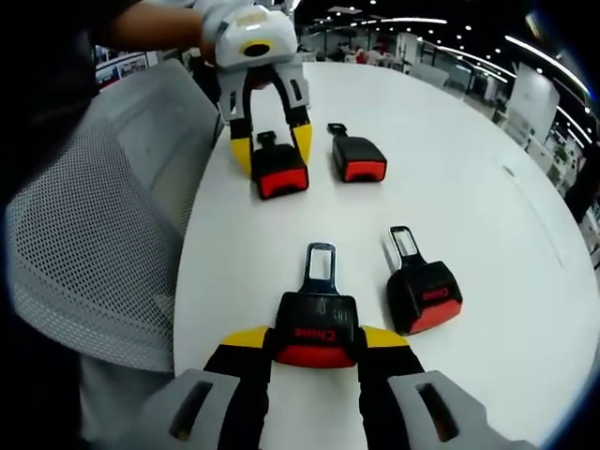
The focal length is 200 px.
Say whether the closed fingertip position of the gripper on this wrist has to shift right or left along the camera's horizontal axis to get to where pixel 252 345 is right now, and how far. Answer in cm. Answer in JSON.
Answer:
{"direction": "left", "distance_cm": 2.9}

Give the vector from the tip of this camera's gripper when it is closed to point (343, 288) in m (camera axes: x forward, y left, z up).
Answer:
(0.024, -0.025, 0.019)

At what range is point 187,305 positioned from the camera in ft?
0.453

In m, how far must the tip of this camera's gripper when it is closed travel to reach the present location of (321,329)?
0.024

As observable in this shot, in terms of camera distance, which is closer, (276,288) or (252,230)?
(276,288)

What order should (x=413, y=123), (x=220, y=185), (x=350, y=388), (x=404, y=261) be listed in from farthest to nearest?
(x=413, y=123) > (x=220, y=185) > (x=404, y=261) > (x=350, y=388)

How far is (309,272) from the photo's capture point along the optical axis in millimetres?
144

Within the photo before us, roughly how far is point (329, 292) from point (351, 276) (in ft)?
0.114

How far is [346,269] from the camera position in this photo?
0.519 feet

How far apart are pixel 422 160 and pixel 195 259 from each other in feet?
1.075

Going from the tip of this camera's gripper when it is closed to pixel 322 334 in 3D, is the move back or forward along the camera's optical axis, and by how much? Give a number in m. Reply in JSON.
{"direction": "back", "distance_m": 0.025}

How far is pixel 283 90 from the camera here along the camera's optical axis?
18.3 centimetres

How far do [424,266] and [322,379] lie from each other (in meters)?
0.110

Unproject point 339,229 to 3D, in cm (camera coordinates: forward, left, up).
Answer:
(18.2, -3.1, 0.4)

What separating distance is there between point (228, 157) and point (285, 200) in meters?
0.129

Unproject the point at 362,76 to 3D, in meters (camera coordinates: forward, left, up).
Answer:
(0.676, -0.258, 0.718)

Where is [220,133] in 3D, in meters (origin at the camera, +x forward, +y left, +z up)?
(0.325, 0.163, 0.193)

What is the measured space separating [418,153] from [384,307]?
0.855 feet

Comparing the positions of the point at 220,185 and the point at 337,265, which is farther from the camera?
the point at 220,185

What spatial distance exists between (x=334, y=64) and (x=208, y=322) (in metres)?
1.373

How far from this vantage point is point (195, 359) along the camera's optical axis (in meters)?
0.112

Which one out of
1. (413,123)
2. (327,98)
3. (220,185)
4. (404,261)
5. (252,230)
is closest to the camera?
(404,261)

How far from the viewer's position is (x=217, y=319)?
133mm

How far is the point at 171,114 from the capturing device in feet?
0.732

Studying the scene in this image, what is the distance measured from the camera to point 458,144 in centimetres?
31.6

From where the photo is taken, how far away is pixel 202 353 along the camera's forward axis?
4.57 inches

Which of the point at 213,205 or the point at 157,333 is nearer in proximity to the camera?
the point at 157,333
